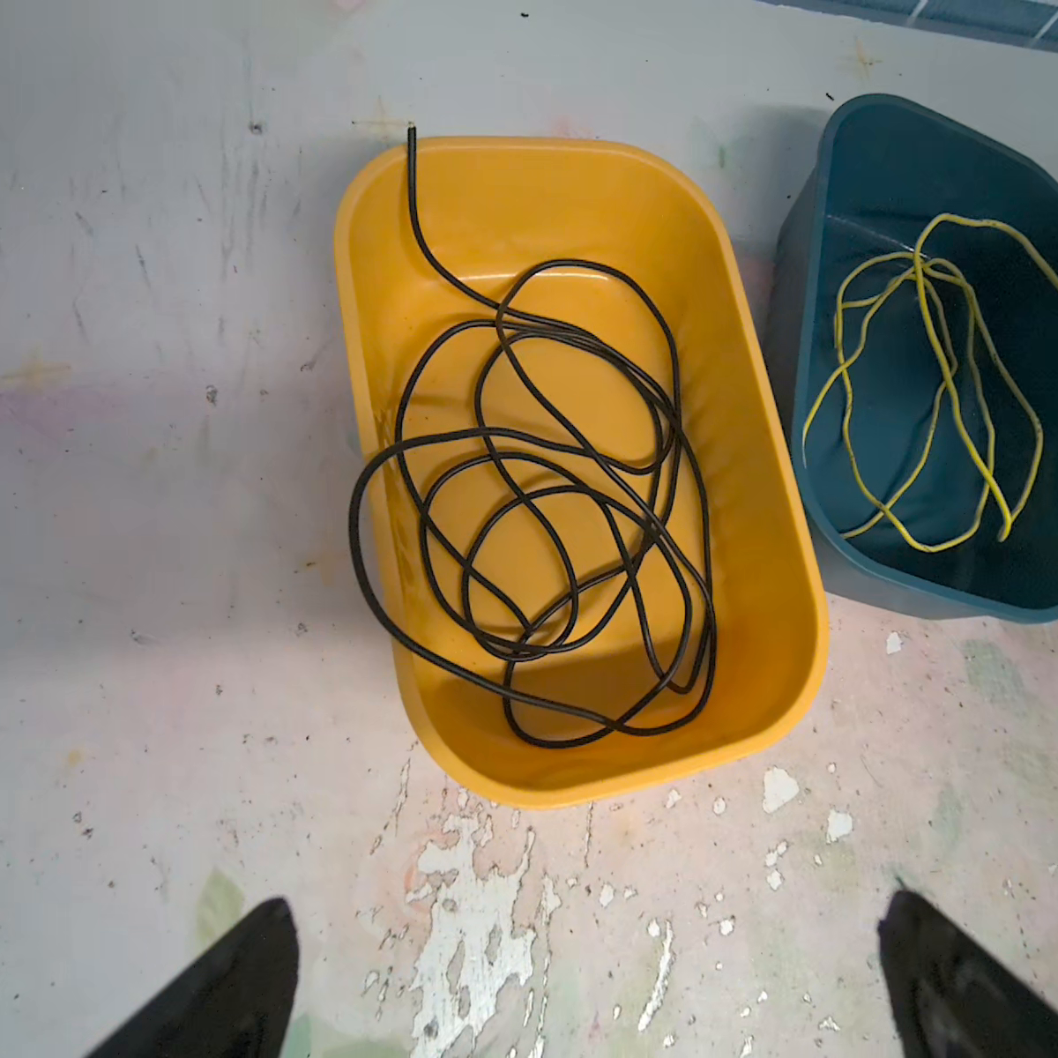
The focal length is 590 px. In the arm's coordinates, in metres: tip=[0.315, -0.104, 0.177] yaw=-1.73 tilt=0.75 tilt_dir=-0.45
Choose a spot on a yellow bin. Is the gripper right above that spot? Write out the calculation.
Yellow bin: pixel (522, 204)
Spot straight below the gripper: (477, 806)
Gap right in the picture ≈ 0.007 m
Gap up in the picture ≈ 0.244 m
Picture right, in the arm's axes = (cos(yaw), sin(yaw)) = (cos(-1.73), sin(-1.73)) = (-0.159, -0.987)
Picture up, in the arm's axes = (-sin(yaw), cos(yaw)) = (0.987, -0.159)
Move = gap right · picture right + gap up · picture up = 0.007 · (-0.159, -0.987) + 0.244 · (0.987, -0.159) = (0.240, -0.046) m
Target = tip + move = (0.315, -0.104) + (0.240, -0.046) = (0.555, -0.150) m
Length of the move = √(0.240² + (-0.046)²) = 0.244 m
Lined up (within 0.02 m)? 0.244 ≥ 0.02, so no
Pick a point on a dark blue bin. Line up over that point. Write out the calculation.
Dark blue bin: pixel (904, 167)
Spot straight below the gripper: (477, 806)
Gap right in the picture ≈ 0.221 m
Gap up in the picture ≈ 0.314 m
Picture right, in the arm's axes = (cos(yaw), sin(yaw)) = (cos(-1.73), sin(-1.73)) = (-0.159, -0.987)
Picture up, in the arm's axes = (-sin(yaw), cos(yaw)) = (0.987, -0.159)
Move = gap right · picture right + gap up · picture up = 0.221 · (-0.159, -0.987) + 0.314 · (0.987, -0.159) = (0.275, -0.268) m
Target = tip + move = (0.315, -0.104) + (0.275, -0.268) = (0.590, -0.372) m
Length of the move = √(0.275² + (-0.268)²) = 0.384 m
Already lined up (within 0.02 m)? 0.384 ≥ 0.02, so no
